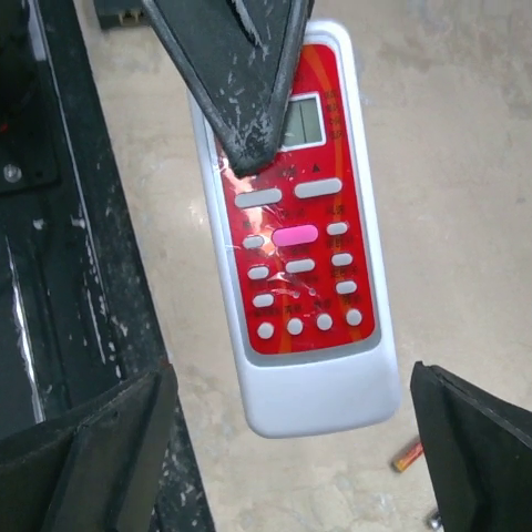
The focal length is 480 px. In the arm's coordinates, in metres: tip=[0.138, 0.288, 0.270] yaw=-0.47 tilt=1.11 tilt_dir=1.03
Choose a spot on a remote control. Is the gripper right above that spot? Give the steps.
Remote control: at (293, 213)
Spot straight below the gripper: (290, 361)
Gap right in the image ≈ -0.001 m
Gap up in the image ≈ 0.044 m
Image right, in the arm's axes = (cos(yaw), sin(yaw)) = (cos(-0.47), sin(-0.47)) = (0.892, -0.453)
Image up, in the arm's axes = (-sin(yaw), cos(yaw)) = (0.453, 0.892)
Move = gap right × image right + gap up × image up = -0.001 × (0.892, -0.453) + 0.044 × (0.453, 0.892) = (0.019, 0.040) m
Target = tip + move = (0.138, 0.288) + (0.019, 0.040) = (0.157, 0.328) m
Distance to move = √(0.019² + 0.040²) = 0.044 m
Lined up (within 0.02 m)? 0.044 ≥ 0.02, so no
